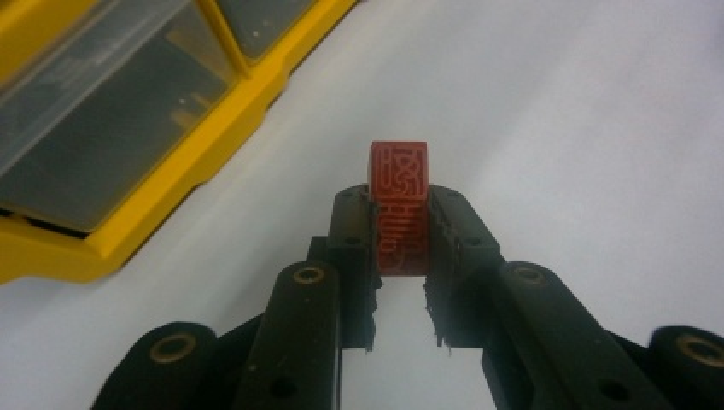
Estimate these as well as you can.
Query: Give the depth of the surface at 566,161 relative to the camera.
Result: About 8.3 in
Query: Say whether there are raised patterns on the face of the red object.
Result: Yes, it has raised patterns.
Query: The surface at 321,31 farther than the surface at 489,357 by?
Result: About 6.1 in
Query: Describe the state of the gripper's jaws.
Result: The jaws are closed around a small red block.
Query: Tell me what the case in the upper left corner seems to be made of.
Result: It seems to be made of yellow plastic with clear, see-through panels.
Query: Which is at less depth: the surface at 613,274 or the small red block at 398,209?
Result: The small red block at 398,209
